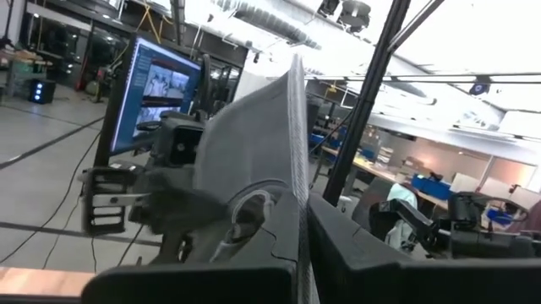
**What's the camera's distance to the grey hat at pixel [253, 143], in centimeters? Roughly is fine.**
15 cm

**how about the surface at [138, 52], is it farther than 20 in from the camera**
yes

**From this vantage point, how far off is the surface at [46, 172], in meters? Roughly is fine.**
3.00 m

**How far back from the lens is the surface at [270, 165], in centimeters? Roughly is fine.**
14 cm

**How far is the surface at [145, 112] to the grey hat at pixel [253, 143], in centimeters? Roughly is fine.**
109 cm

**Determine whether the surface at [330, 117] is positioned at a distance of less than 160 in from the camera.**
no

